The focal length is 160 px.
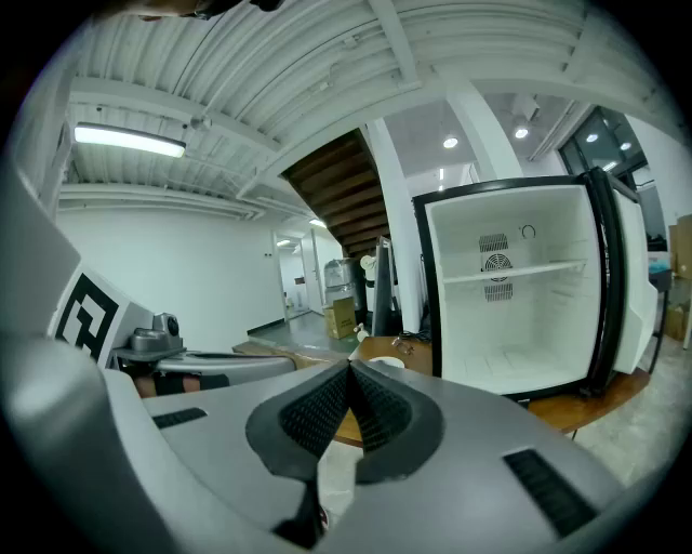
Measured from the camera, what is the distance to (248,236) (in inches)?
130.75

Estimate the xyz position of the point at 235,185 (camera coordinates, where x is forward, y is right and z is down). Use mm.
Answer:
(2362, -2051, -1776)

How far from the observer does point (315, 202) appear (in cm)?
284.7

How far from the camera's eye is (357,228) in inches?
129.11

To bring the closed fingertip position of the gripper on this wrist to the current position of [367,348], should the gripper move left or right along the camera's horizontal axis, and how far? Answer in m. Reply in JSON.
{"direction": "right", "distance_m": 0.104}

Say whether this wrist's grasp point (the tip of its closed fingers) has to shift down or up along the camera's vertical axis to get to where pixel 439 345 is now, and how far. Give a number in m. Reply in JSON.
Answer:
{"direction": "down", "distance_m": 0.122}

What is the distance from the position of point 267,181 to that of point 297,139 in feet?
3.281

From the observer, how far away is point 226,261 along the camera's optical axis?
288.1cm

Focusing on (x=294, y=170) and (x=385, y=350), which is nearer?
(x=385, y=350)

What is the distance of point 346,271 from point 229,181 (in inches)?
106.77

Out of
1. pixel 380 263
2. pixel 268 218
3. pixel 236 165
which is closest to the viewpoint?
pixel 380 263

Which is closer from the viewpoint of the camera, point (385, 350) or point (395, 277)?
point (385, 350)

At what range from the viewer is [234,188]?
2.489m

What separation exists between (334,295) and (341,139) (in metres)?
2.459

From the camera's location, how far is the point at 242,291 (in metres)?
3.164

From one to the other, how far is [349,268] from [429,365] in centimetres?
225.5

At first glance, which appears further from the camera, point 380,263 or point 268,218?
point 268,218

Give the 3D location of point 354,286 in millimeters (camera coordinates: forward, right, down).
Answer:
(2686, 102, 52)

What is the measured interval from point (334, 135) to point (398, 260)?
72.28 inches

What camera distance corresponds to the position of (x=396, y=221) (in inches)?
57.95

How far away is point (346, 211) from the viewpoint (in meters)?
3.056

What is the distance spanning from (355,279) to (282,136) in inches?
99.20

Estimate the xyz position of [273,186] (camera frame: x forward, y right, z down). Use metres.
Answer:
(2.570, -1.365, -1.759)

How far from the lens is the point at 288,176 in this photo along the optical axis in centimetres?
238.4

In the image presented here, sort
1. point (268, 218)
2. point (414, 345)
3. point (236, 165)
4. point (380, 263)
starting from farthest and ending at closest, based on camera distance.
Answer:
point (268, 218), point (236, 165), point (380, 263), point (414, 345)

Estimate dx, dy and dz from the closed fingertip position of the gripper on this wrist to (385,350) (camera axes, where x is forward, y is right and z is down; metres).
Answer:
(0.637, 0.187, 0.269)

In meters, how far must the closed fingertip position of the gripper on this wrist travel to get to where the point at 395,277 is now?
1.511
